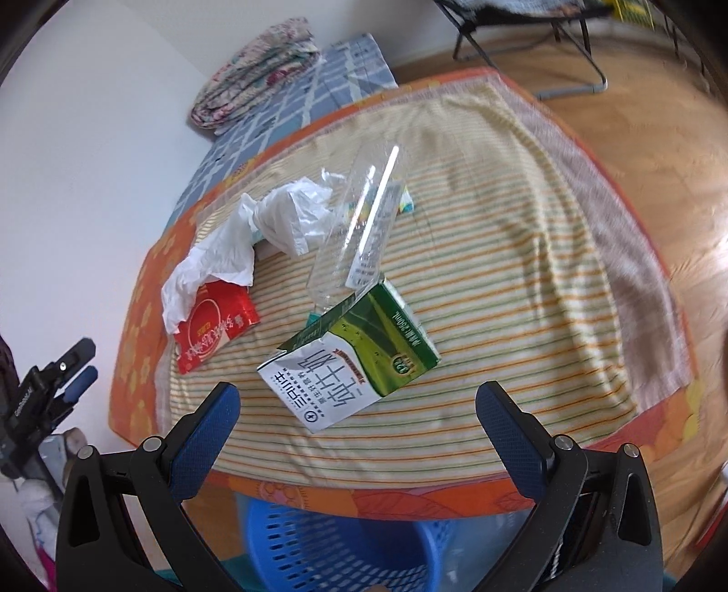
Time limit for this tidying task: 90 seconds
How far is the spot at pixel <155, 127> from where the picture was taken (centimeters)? 86.1 cm
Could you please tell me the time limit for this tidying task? The time limit for this tidying task is 90 seconds.
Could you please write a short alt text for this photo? A gripper reaches over a table with a striped cloth, a carton and some packaging on it.
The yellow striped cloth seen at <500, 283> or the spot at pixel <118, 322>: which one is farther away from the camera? The spot at pixel <118, 322>
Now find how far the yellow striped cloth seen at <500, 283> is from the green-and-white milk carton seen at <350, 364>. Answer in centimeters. 12.6 cm
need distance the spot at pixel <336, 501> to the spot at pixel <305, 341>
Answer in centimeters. 13.7 cm
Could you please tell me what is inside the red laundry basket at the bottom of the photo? The basket is blue, not red.
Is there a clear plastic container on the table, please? Yes, there is.
